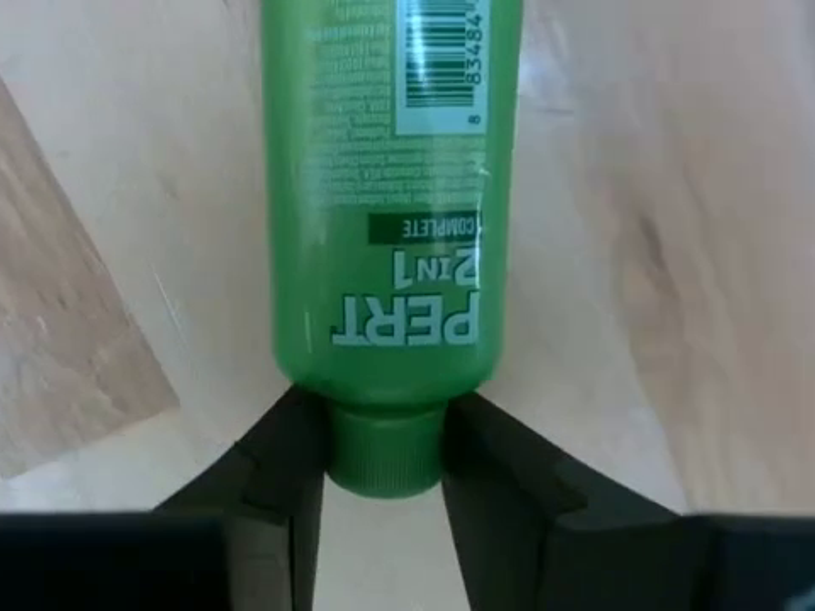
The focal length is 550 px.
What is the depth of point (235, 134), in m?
0.106
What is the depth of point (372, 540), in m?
0.123
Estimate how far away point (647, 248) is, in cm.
10.5
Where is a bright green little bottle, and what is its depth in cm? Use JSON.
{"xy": [399, 187], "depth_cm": 7.6}
